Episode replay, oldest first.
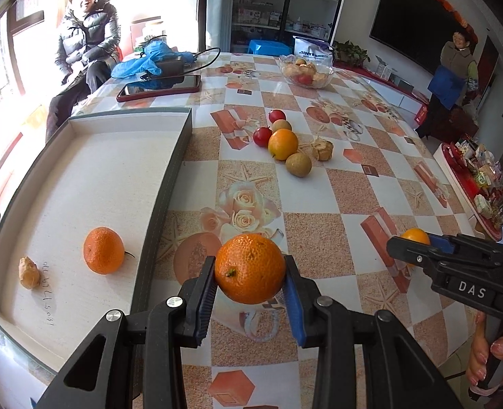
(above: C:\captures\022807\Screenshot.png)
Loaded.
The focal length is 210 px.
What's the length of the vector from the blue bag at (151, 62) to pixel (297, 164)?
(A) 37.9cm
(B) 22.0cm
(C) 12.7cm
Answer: A
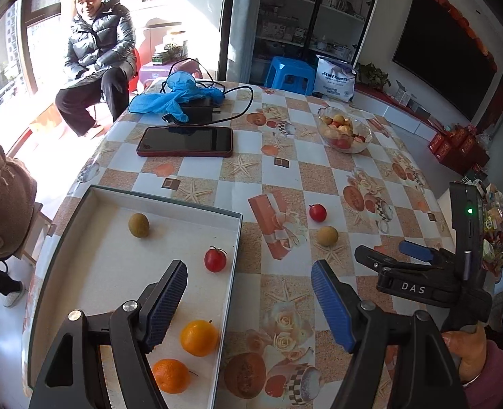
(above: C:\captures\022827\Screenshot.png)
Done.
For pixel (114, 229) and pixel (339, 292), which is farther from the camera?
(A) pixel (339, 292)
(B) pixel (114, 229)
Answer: B
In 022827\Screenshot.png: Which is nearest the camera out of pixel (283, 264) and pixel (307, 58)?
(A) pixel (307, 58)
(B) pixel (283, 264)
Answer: B
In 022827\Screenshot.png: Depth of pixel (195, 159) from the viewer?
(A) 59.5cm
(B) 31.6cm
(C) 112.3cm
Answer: B
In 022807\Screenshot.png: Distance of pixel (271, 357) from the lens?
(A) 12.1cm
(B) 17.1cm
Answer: A
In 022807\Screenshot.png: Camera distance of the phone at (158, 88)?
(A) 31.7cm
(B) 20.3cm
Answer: A
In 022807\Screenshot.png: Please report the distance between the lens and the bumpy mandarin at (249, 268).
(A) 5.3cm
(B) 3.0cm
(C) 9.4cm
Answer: C
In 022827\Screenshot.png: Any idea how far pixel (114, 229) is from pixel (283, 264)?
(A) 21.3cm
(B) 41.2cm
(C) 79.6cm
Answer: A
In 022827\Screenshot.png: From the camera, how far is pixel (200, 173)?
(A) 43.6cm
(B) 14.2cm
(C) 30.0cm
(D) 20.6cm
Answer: C
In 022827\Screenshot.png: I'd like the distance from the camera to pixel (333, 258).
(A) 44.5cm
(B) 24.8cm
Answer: B
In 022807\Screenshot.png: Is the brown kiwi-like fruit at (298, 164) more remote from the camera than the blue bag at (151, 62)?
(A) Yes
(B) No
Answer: B
